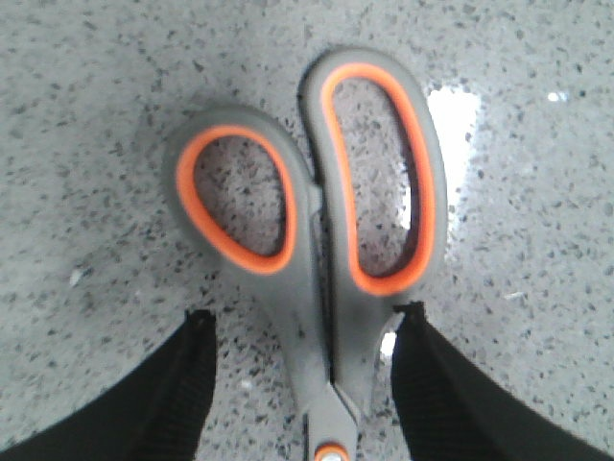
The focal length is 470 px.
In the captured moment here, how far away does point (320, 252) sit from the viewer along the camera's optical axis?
0.145m

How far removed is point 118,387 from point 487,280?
0.356 ft

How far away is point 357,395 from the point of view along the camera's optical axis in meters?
0.151

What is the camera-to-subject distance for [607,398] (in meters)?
0.149

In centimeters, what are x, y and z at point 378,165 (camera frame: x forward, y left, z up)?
(14.0, -2.1, 1.4)

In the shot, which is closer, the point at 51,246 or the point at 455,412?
the point at 455,412

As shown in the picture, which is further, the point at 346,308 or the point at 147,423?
the point at 346,308

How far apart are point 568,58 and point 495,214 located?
0.158ft

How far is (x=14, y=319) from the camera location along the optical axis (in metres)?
0.150

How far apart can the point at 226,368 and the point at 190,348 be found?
2.51 inches

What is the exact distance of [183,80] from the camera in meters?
0.138

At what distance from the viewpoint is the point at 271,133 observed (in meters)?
0.136

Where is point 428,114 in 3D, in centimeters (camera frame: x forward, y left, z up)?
(13.4, -3.4, 2.7)

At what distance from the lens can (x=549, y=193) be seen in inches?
5.53

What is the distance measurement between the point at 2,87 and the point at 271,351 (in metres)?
0.112

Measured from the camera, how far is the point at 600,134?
138mm

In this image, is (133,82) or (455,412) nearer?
(455,412)

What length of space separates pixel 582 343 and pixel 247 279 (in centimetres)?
10.5

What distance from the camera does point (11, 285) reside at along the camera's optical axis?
0.486ft

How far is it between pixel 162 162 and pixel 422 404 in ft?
0.316

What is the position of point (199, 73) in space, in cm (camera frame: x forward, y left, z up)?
(13.8, 3.1, 4.0)
